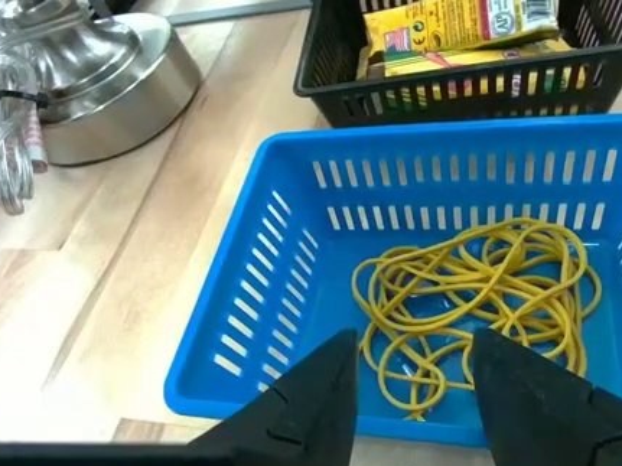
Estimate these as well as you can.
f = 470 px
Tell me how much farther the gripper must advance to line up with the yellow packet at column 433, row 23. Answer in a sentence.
Depth-wise, along the approach, the yellow packet at column 433, row 23 lies in front of the fingers by 16.1 cm.
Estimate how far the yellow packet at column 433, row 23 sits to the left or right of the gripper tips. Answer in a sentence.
Centering the tool tip on the yellow packet at column 433, row 23 calls for a sideways translation of 1.8 cm right.
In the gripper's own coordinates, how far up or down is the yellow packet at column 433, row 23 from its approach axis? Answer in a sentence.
The up/down offset of the yellow packet at column 433, row 23 from the tool axis, in gripper coordinates, is 8.9 cm up.
